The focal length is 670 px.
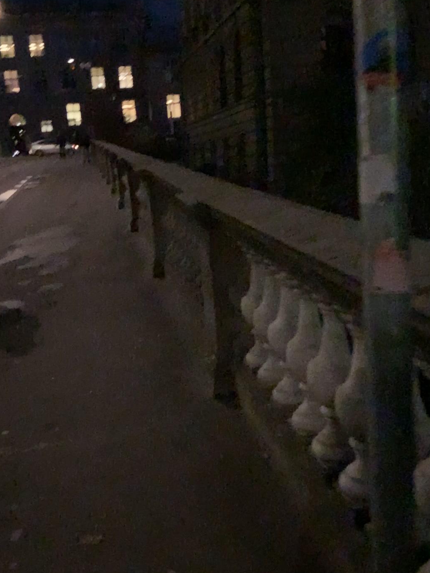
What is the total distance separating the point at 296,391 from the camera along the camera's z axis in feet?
8.62

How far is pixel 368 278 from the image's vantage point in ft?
3.44

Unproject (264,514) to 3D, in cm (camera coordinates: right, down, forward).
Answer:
(19, 84, 246)

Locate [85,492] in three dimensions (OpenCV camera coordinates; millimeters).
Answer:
(-529, 842, 2733)

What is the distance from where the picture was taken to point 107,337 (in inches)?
188

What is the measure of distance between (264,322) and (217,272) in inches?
28.3

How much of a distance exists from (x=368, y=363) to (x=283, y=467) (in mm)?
1671

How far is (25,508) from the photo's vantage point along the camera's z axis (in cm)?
265

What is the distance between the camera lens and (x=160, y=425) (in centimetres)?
329

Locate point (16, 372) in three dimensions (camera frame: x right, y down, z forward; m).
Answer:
(-1.26, 0.55, 4.25)

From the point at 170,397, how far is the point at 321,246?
6.43 ft

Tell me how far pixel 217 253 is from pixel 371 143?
2.56m

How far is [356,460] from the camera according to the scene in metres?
1.98

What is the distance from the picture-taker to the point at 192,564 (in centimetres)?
222

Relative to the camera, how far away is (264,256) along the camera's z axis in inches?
106

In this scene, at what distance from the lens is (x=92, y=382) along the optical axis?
3.96m
